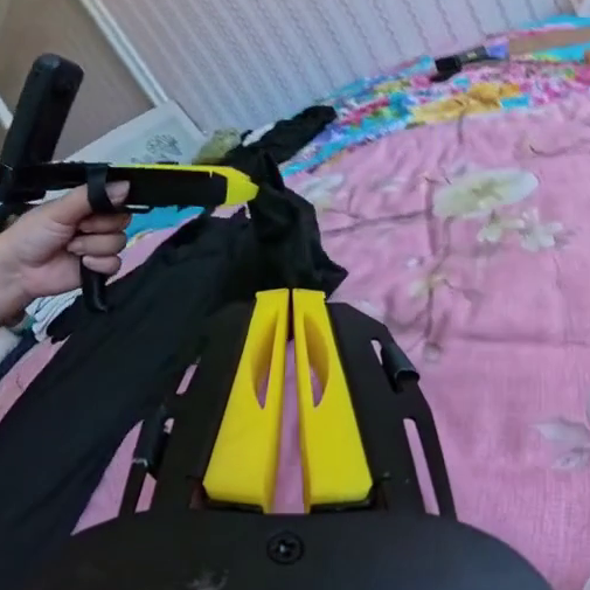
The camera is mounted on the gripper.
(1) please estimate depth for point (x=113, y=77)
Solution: 178.8 cm
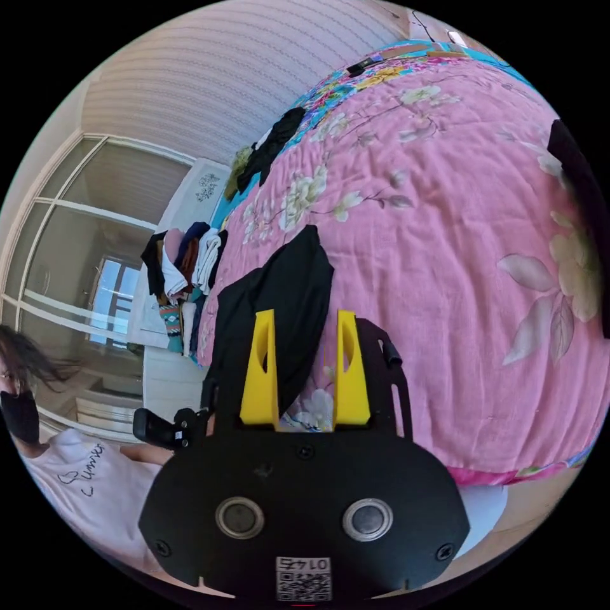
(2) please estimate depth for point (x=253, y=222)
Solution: 57.9 cm
